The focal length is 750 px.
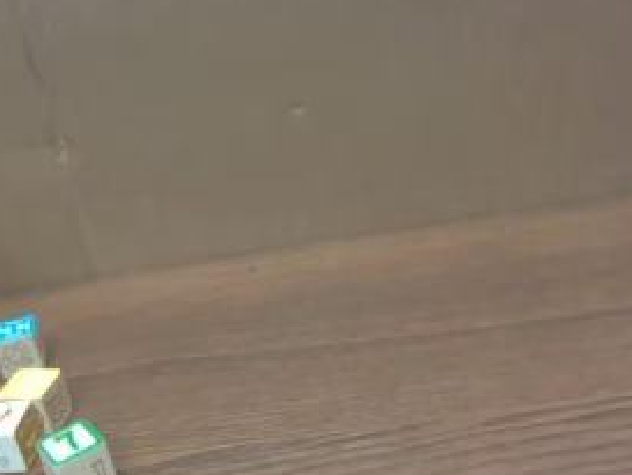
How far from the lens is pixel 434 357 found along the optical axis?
45.4 cm

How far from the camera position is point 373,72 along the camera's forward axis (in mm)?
585

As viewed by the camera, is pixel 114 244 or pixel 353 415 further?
pixel 114 244

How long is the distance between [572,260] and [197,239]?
0.935 feet

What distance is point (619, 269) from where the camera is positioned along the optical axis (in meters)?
0.524

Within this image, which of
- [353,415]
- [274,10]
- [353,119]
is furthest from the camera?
[353,119]

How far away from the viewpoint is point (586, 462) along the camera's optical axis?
36.0 cm

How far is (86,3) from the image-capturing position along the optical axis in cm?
54.6

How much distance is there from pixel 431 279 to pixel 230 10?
243 millimetres

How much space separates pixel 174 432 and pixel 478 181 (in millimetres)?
332

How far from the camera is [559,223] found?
607 mm

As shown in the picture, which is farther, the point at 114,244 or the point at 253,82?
the point at 114,244

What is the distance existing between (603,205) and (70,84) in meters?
0.425

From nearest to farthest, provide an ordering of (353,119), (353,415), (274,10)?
(353,415), (274,10), (353,119)

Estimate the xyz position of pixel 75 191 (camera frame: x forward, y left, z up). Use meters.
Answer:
(0.600, 0.198, 0.039)

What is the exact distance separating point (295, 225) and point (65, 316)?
7.89 inches

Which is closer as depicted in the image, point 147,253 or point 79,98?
point 79,98

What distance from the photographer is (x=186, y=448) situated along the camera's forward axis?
40.1 cm

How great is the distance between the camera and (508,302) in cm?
50.4

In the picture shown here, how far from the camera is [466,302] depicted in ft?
1.676

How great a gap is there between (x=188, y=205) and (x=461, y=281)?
22.4cm

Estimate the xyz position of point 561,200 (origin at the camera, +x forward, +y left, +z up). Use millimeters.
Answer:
(638, -192, 28)

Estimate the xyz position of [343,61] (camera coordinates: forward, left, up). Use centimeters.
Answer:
(58.0, -1.8, 13.1)
